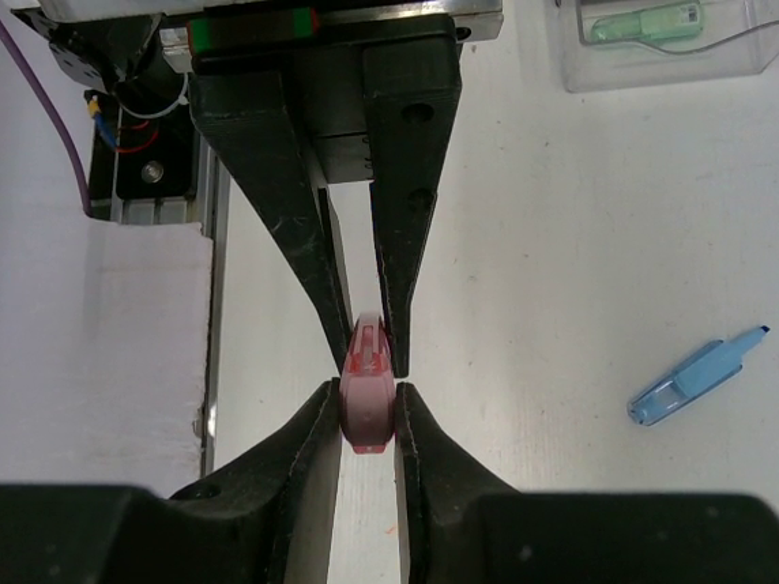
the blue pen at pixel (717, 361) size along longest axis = 4.7 inches
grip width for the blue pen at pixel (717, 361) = 1.1 inches
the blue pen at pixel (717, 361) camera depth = 14.8 inches
